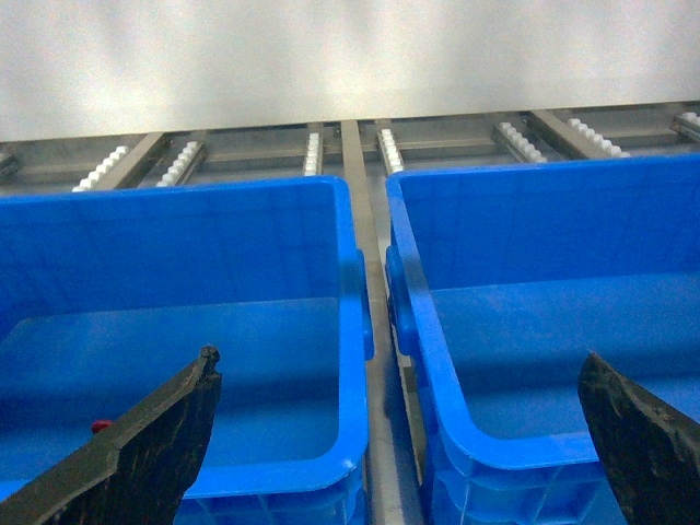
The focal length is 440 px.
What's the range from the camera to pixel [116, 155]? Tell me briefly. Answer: I'd estimate 95.9 cm.
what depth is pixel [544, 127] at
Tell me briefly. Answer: The camera is 95.3 cm from pixel [544, 127].
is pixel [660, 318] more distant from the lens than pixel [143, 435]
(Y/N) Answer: Y
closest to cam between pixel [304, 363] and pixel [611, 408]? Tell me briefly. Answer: Pixel [611, 408] sits closer.
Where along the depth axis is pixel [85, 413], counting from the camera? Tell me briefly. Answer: I'd estimate 43.5 cm.
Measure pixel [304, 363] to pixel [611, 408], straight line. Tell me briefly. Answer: Somewhere around 39.4 cm.
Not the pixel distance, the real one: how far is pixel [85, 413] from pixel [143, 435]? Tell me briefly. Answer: I get 44.2 cm.
